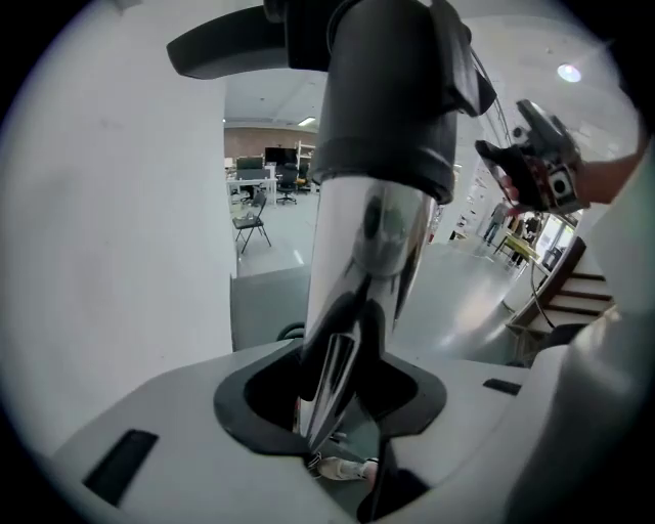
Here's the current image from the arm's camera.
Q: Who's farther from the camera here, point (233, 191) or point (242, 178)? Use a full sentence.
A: Seen from the camera, of point (233, 191) and point (242, 178) the further one is point (233, 191).
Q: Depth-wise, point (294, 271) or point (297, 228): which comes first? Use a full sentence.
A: Of point (297, 228) and point (294, 271), the one nearer the lens is point (294, 271).
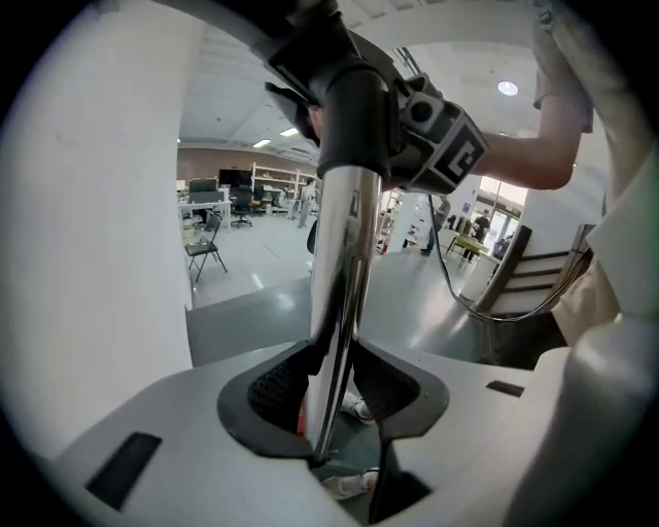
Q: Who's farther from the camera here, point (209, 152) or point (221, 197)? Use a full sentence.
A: Seen from the camera, of point (209, 152) and point (221, 197) the further one is point (209, 152).
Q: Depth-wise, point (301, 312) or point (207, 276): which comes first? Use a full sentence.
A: Of point (207, 276) and point (301, 312), the one nearer the lens is point (301, 312).
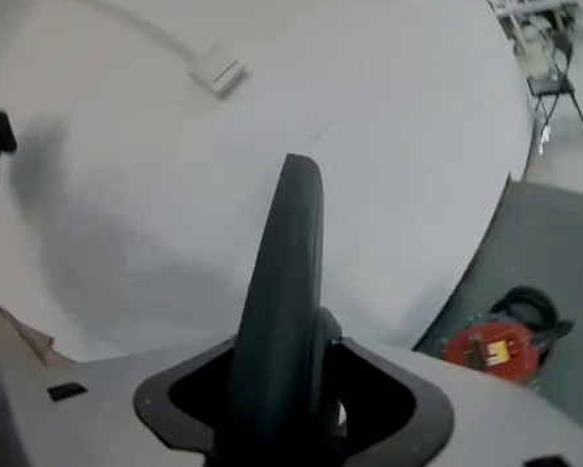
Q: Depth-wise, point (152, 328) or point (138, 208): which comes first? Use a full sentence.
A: Of point (138, 208) and point (152, 328), the one nearer the lens is point (138, 208).
